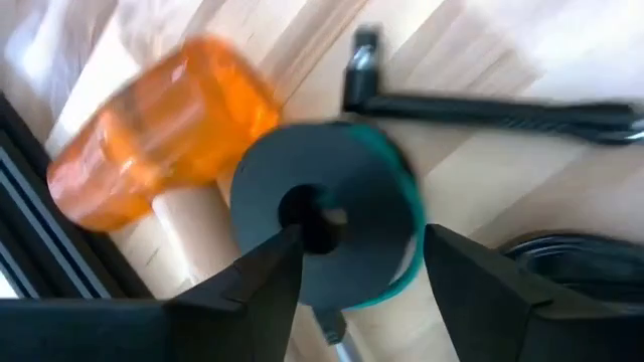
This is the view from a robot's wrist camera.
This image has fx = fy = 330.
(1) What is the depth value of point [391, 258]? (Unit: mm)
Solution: Roughly 107 mm.
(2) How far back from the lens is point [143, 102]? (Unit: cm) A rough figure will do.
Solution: Roughly 12 cm.
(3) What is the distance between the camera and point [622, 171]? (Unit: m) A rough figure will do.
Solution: Roughly 0.11 m.
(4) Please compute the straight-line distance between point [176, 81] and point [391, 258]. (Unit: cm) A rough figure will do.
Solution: Roughly 10 cm.
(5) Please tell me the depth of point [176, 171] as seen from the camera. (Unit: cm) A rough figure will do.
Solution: Roughly 13 cm.
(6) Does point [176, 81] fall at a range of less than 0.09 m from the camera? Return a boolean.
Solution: False
